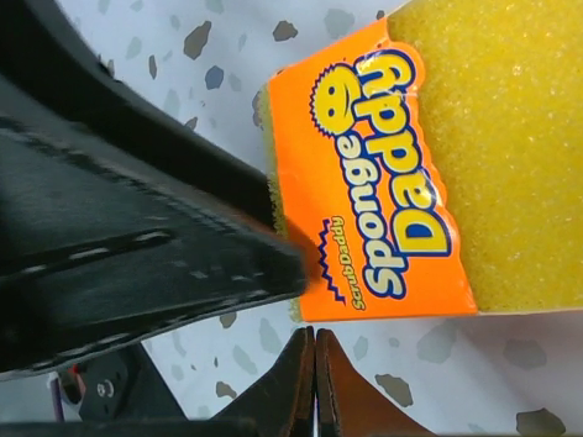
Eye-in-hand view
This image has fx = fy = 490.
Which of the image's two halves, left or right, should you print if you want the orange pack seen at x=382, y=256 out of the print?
left
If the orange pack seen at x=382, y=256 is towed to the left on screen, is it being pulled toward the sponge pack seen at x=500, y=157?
no
